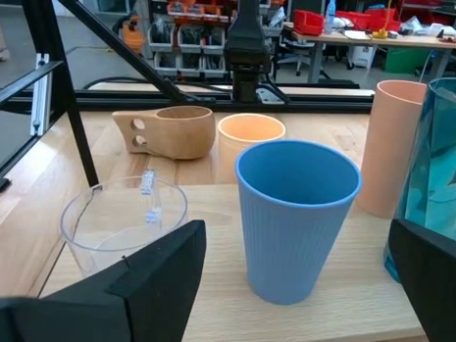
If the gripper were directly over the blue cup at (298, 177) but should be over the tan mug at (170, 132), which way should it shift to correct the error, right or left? left
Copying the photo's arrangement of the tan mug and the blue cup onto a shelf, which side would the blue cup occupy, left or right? right
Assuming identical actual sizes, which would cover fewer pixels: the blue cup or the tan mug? the tan mug
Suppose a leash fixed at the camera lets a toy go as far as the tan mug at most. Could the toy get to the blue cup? yes
